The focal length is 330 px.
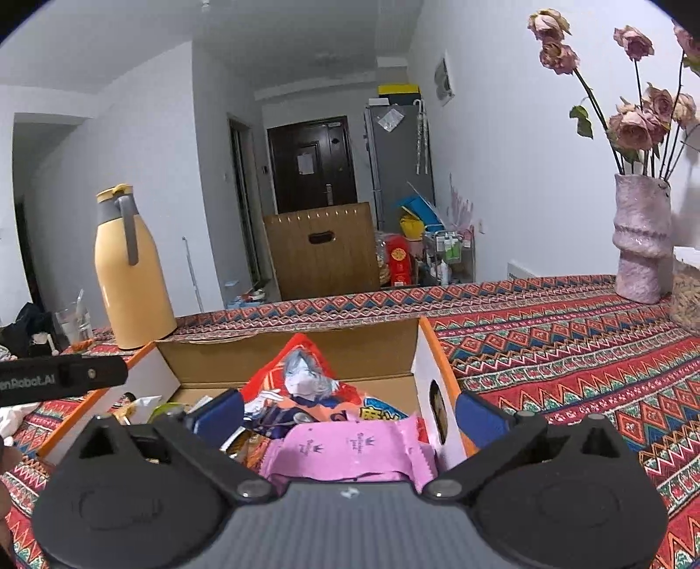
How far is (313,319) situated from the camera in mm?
554

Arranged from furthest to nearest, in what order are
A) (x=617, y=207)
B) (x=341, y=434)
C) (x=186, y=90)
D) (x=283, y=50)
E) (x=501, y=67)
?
(x=283, y=50), (x=186, y=90), (x=501, y=67), (x=617, y=207), (x=341, y=434)

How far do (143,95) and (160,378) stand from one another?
3.193 m

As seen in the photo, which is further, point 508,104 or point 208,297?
point 208,297

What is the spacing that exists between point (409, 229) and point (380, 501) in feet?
8.676

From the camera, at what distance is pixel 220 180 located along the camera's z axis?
277.5 cm

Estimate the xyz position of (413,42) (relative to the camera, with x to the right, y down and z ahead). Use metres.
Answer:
(0.602, -2.657, 2.287)

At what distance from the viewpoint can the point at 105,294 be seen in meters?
0.496

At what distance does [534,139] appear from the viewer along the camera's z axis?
37.30 inches

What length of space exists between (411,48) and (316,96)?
1946 millimetres

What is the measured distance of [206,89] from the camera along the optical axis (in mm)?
2320

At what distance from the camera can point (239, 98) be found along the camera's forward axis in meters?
3.166

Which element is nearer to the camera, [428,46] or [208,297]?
[428,46]

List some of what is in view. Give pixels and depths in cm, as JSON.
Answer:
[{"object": "pink packet", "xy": [350, 447], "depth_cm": 16.4}, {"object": "red bag", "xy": [302, 385], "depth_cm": 22.1}]

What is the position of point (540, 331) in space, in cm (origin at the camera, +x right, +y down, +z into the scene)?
(26.8, 2.2, 40.8)

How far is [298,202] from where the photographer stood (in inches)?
181.29

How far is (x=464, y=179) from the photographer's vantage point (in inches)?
74.01

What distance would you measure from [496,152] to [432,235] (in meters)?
0.797
